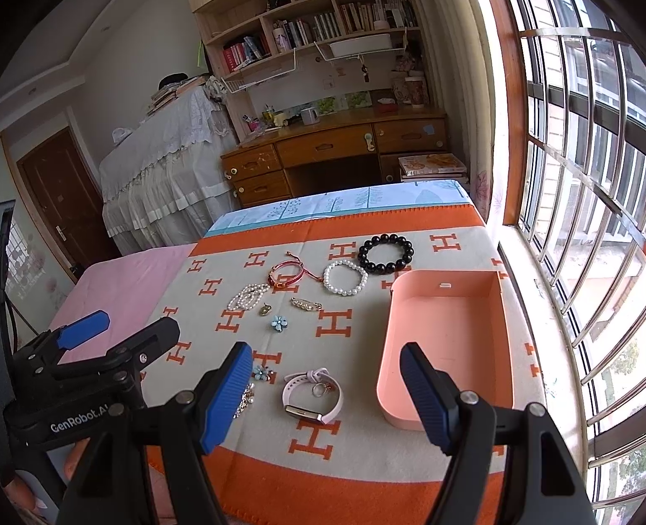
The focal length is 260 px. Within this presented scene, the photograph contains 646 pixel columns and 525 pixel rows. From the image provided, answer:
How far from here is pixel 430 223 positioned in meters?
0.432

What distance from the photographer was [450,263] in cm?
34.7

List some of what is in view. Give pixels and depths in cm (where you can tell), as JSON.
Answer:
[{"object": "watch", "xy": [313, 398], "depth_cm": 25.5}, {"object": "barred window", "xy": [585, 199]}, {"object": "empty pink box", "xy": [447, 345], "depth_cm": 25.3}]

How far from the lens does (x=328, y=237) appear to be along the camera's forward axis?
1.575ft

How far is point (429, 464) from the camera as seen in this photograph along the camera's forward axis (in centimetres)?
16.6

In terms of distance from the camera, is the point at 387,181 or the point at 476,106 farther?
the point at 387,181

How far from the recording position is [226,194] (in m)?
1.467

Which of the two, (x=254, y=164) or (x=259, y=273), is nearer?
(x=259, y=273)

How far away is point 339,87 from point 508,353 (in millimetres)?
1683

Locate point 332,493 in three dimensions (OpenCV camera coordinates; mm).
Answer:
(9, 215, 167)

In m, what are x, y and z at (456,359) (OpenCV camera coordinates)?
(0.146, 0.103, 0.237)

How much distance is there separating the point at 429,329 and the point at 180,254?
3.120 feet

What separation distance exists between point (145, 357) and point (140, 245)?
7.232 ft

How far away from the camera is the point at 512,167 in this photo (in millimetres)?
710

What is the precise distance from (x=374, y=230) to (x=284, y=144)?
3.103 feet

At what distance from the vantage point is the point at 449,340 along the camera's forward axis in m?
0.256

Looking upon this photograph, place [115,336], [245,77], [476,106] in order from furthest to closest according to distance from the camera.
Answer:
[245,77] > [115,336] > [476,106]

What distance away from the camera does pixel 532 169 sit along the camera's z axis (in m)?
0.667
